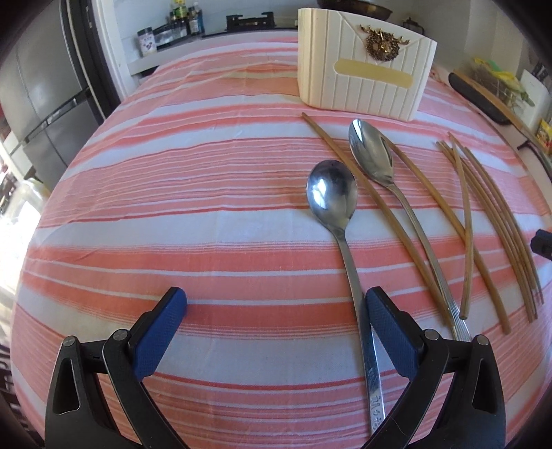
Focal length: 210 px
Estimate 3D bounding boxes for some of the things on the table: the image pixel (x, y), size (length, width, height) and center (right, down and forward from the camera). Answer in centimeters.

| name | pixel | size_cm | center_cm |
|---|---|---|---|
| metal spoon | [331, 188] | [17.2, 3.1, 2.4] | [4.9, 3.8, 9.6] |

